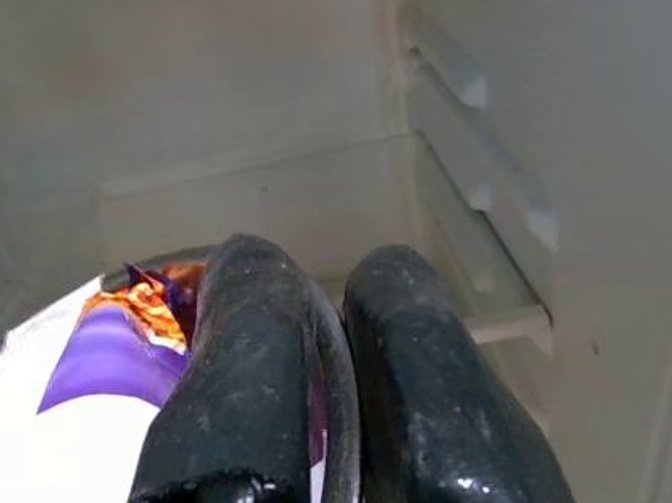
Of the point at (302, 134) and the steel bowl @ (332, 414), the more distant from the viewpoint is the point at (302, 134).
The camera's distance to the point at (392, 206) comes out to 20.1 inches.
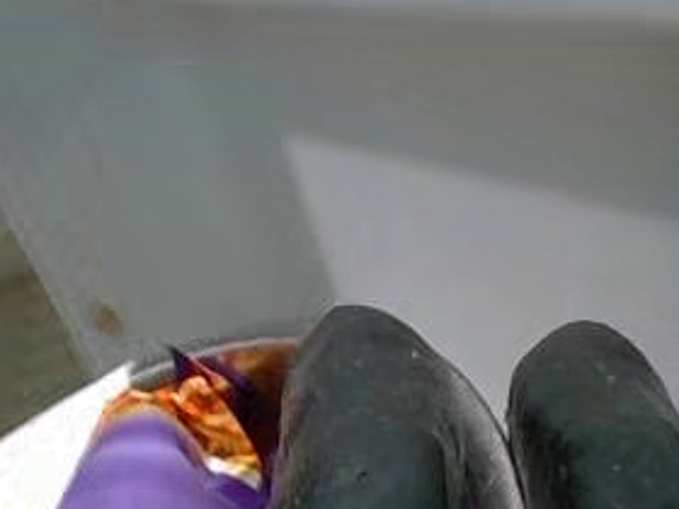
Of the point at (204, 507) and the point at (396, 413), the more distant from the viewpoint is the point at (204, 507).
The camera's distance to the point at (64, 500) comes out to 5.7 inches.
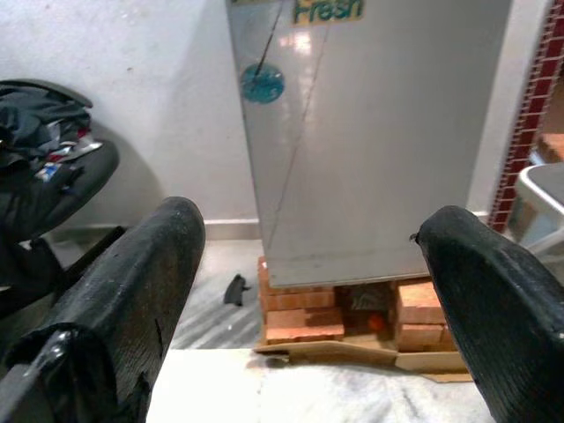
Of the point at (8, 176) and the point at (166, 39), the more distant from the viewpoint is the point at (166, 39).
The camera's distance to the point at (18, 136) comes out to 35.1 inches.
